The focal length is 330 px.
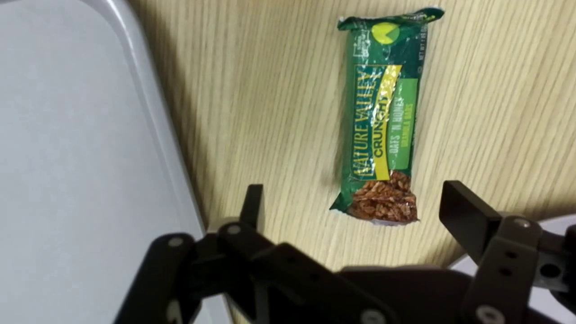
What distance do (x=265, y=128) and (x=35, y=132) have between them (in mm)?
148

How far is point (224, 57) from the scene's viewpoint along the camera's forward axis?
0.20m

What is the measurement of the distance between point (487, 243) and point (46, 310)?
0.30m

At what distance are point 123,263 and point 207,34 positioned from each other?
172 mm

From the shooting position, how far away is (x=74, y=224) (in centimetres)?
23.1

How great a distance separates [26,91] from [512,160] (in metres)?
0.31

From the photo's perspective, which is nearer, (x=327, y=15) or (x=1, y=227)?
(x=327, y=15)

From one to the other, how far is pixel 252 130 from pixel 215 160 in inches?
1.28

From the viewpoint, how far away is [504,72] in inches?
7.90

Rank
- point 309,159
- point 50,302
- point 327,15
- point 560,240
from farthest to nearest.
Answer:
1. point 50,302
2. point 309,159
3. point 327,15
4. point 560,240

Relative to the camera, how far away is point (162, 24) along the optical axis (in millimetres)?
194

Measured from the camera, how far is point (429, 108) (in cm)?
20.8

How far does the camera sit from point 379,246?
0.24 m

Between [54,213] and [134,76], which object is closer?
[134,76]

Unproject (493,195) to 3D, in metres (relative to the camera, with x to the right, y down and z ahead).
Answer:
(0.139, 0.026, 0.225)

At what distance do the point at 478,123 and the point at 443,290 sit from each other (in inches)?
6.26

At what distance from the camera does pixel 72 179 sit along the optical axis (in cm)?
22.1

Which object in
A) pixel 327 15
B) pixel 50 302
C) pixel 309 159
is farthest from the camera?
pixel 50 302

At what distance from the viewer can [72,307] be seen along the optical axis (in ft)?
0.83

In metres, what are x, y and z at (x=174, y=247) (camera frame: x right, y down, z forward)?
(-0.036, 0.028, 0.102)

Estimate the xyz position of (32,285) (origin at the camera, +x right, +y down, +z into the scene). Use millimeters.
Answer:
(-194, 96, 247)

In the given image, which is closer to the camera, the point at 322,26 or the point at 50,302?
the point at 322,26

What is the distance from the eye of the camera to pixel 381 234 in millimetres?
235
